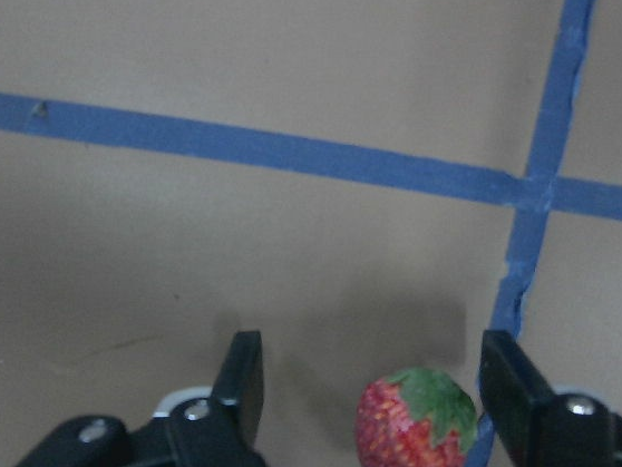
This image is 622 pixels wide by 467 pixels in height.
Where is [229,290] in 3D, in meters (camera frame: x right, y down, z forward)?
(-0.024, 0.016, 0.152)

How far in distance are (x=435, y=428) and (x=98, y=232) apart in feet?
0.346

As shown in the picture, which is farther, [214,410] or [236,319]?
[236,319]

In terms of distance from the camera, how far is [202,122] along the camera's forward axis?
0.143 metres

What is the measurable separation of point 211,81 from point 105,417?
87 mm

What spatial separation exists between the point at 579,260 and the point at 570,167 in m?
0.027

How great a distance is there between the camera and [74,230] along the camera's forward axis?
0.149 m

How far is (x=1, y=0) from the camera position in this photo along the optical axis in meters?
0.139

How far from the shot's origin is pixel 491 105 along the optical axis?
0.465 ft

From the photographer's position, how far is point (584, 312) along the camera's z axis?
0.152 meters

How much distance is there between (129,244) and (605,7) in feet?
0.480

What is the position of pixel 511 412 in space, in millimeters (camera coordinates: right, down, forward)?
(49, 44, 126)

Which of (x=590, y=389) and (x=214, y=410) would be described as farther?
(x=590, y=389)

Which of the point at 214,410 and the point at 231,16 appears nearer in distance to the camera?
the point at 214,410

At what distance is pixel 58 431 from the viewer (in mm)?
104

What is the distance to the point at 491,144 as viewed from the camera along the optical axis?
0.144 m

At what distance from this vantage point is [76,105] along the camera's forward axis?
143 mm

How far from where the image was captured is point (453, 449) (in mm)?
131

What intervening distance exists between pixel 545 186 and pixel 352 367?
77 mm

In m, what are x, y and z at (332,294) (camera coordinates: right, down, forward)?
(0.006, 0.018, 0.152)

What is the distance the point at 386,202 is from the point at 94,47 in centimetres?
8.9
